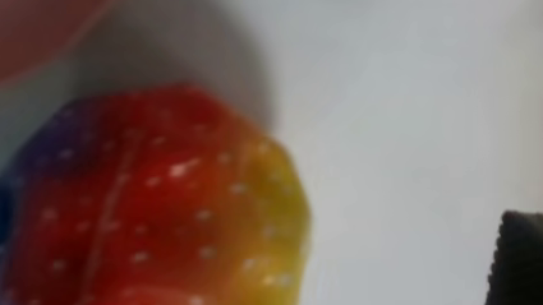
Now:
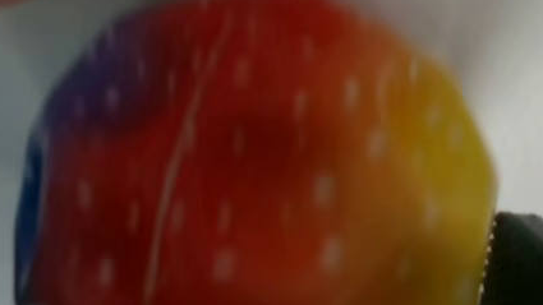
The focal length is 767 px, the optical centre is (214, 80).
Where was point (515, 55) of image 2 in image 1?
[336, 135]
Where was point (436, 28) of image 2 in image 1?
[285, 116]
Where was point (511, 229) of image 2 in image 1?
on the gripper
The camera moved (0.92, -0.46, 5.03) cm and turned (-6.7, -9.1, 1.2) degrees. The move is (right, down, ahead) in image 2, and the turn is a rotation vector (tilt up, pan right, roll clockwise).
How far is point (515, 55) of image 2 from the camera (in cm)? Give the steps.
In image 1: (336, 135)
Lens distortion: small
Corrected for the turn = (336, 135) rotated by (6.7, 9.1, -1.2) degrees = (465, 41)
Shift in x = 465 - 515 = -50 px
Pixels from centre = 465 - 214 = 251 px
Depth = (focal length * move right - pixels from centre * move ahead) / shift = (767 * 0.92 - 251 * 5.03) / (-50) = (705.64 - 1262.53) / (-50) = -556.89 / (-50) = 11.1 cm
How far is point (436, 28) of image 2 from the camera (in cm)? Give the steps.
In image 1: (285, 116)
Lens distortion: small
Corrected for the turn = (285, 116) rotated by (6.7, 9.1, -1.2) degrees = (411, 23)
Shift in x = 411 - 436 = -25 px
Pixels from centre = 411 - 214 = 197 px
Depth = (focal length * move right - pixels from centre * move ahead) / shift = (767 * 0.92 - 197 * 5.03) / (-25) = (705.64 - 990.91) / (-25) = -285.27 / (-25) = 11.4 cm
